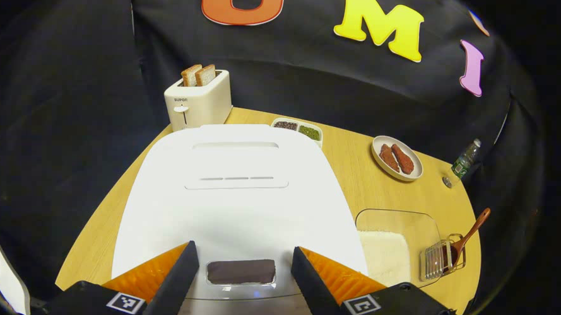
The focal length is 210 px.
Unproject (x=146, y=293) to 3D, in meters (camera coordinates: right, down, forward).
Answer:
(-0.067, 0.080, 0.063)

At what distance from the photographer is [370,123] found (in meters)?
0.725

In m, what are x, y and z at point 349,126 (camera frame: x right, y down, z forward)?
(0.264, -0.134, 0.734)

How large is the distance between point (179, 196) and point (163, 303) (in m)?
0.125

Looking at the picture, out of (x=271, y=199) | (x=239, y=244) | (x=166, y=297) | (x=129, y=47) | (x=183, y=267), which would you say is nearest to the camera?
(x=166, y=297)

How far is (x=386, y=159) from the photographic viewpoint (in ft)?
1.632

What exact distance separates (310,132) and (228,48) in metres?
0.415

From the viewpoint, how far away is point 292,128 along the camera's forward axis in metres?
0.533

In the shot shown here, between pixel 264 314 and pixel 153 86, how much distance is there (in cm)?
84.7

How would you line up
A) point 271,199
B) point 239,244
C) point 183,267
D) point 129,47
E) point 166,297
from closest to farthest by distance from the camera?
1. point 166,297
2. point 183,267
3. point 239,244
4. point 271,199
5. point 129,47

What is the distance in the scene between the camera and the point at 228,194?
0.185m

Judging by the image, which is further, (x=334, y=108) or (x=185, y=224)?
(x=334, y=108)

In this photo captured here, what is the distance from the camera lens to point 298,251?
0.137 m

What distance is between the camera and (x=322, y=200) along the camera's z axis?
19.4 centimetres

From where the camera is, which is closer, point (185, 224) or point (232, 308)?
point (232, 308)

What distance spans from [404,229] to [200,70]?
57.4 centimetres

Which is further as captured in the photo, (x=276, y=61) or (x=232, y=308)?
(x=276, y=61)

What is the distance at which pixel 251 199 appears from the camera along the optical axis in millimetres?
185

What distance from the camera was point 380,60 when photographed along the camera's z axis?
56.3 cm

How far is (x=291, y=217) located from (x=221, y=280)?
0.287 ft

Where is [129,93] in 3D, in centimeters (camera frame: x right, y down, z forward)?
(-53.2, -28.3, 54.6)

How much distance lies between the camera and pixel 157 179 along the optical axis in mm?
182

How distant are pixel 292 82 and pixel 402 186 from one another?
1.591ft
